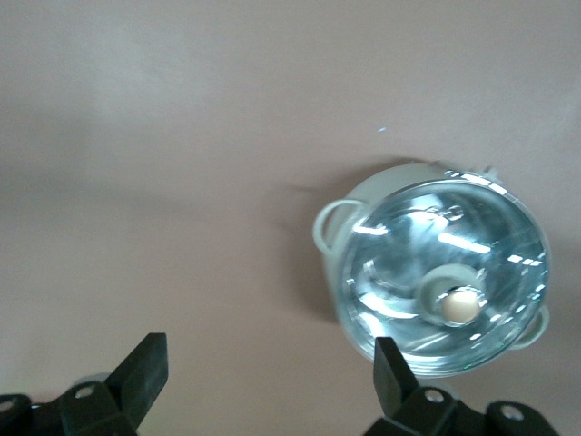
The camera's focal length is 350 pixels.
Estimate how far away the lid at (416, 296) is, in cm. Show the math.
Physical size ≈ 23.3 cm
Endpoints: (357, 344), (525, 209)
Apparent size = √((525 - 357)² + (344 - 209)²) = 216 px
Distance = focal length · physical size / apparent size = 350 · 23.3 / 216 = 37.8 cm
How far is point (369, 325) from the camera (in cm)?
42.3
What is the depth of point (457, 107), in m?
0.475
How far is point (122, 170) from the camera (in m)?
0.504
